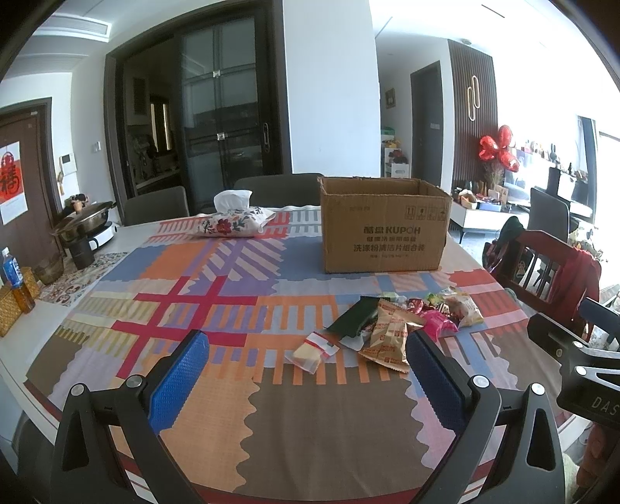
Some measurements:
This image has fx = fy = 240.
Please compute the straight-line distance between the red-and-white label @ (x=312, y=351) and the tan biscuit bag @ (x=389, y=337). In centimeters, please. 9.2 centimeters.
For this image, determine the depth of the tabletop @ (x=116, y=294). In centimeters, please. 39.6 centimeters.
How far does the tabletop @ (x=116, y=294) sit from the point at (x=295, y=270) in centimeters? 40.4 centimeters.
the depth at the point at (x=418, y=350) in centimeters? 9.1 centimeters.
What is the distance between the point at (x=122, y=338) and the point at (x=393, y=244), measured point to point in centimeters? 48.8 centimeters.
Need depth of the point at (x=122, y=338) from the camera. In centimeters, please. 28.9 centimeters.
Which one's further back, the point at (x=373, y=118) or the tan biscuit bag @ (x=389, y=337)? The point at (x=373, y=118).
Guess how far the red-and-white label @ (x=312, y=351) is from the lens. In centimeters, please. 26.9 centimeters.
